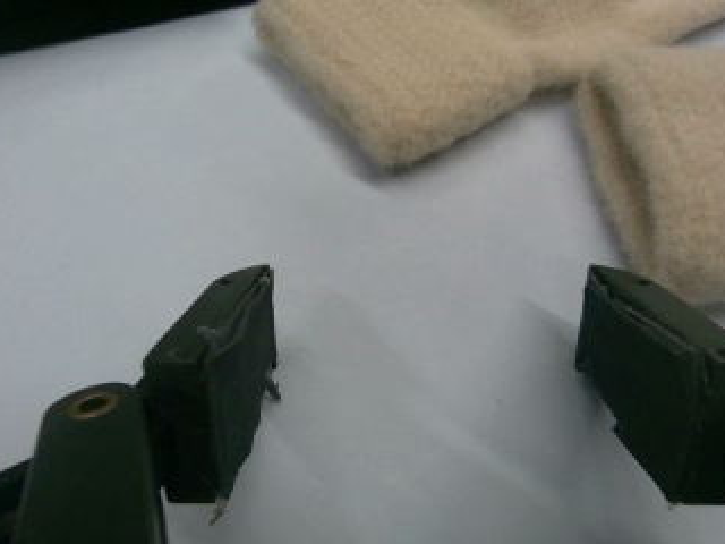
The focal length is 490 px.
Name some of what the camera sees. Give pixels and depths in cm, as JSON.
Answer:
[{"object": "cream cuffs", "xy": [440, 57], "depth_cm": 13.2}]

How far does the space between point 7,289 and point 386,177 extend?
0.317 ft

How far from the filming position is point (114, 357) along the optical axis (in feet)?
0.37

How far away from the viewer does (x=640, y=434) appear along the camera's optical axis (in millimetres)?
73

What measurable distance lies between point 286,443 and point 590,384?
0.212ft

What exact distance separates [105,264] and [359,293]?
63 mm

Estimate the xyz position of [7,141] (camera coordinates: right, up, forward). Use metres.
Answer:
(-0.102, 0.037, 0.146)

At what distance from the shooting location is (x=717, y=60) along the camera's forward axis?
12.2 centimetres

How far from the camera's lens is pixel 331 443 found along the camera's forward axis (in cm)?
10.0

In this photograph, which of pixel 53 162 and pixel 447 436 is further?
pixel 53 162

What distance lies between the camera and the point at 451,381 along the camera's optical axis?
0.343 feet

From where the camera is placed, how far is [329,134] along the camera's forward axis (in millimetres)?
142

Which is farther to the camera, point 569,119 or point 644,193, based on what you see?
point 569,119

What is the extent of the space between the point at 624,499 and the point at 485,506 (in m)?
0.03

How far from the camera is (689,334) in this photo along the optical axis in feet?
0.21

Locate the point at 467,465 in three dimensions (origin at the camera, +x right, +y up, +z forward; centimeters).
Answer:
(2.1, -3.8, 9.6)

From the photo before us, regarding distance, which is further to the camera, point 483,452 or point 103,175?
point 103,175

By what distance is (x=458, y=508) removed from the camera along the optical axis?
0.09 metres
